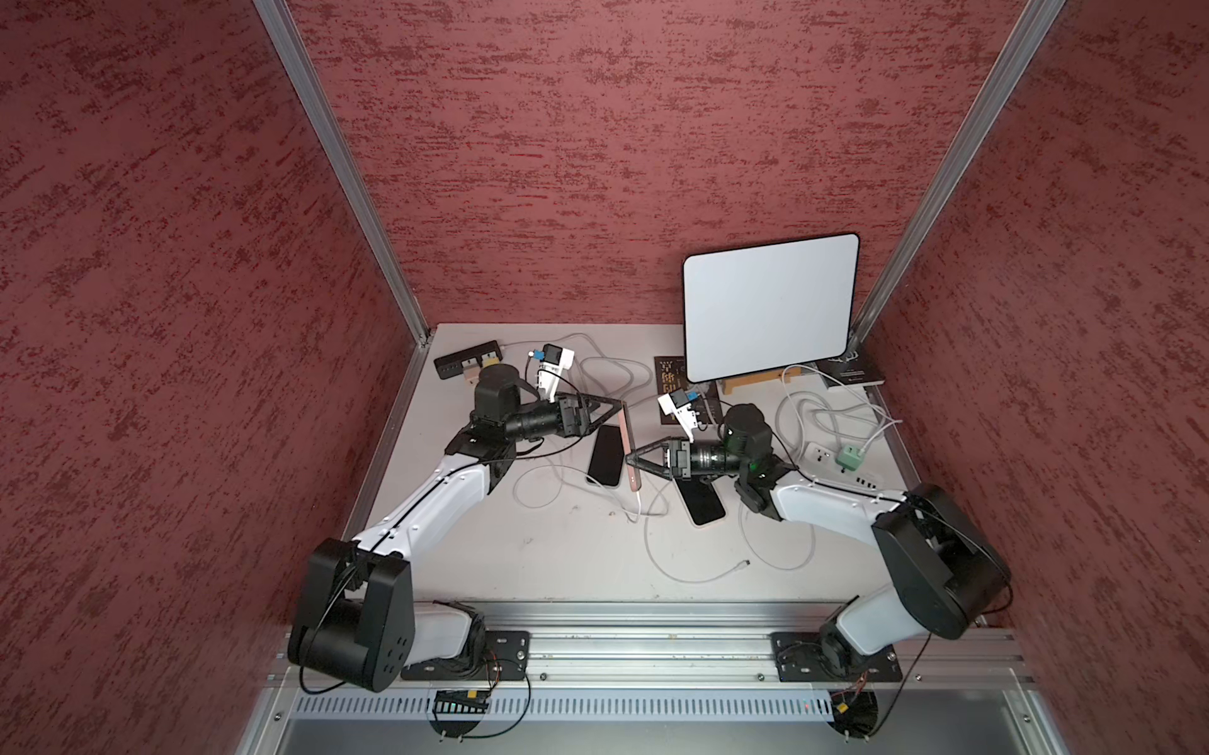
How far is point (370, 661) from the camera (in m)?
0.411
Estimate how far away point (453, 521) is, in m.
0.548
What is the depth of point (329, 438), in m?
0.883
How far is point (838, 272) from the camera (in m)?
1.049
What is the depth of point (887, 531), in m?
0.465
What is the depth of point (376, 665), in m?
0.410
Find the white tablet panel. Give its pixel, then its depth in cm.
(796, 298), 104.3 cm
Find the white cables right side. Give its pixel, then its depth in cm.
(811, 396), 111.2 cm
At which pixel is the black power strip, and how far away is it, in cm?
(450, 365), 111.5 cm
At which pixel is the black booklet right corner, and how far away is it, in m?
(852, 369), 1.143 m
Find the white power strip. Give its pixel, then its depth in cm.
(815, 458), 96.6 cm
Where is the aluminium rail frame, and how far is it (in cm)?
(961, 691), 77.0 cm
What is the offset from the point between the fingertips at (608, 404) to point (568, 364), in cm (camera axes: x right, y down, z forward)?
-6.4, -6.8, -4.4
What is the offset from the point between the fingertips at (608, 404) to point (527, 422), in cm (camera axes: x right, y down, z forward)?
-12.0, 2.1, -8.3
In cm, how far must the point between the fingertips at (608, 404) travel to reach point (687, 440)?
15.1
